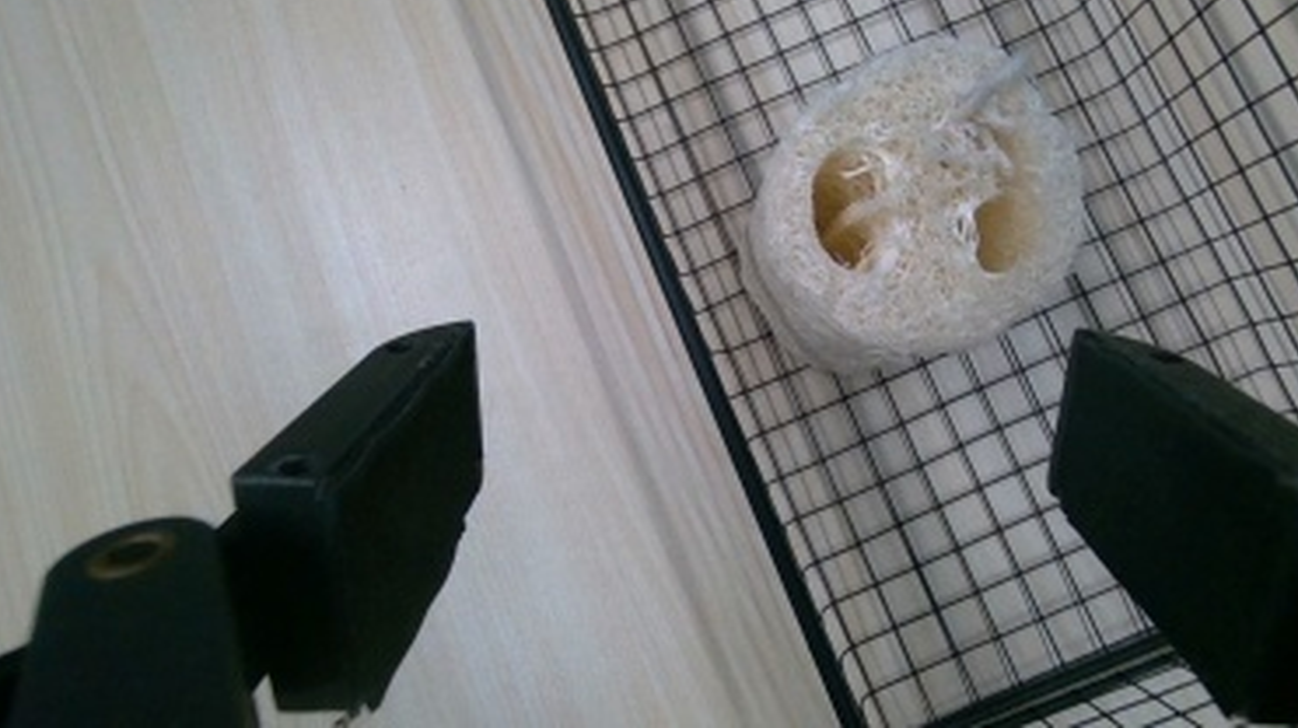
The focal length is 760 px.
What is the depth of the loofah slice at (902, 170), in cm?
15.0
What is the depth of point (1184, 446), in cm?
7.5
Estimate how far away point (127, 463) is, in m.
0.24
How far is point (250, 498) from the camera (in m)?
0.06
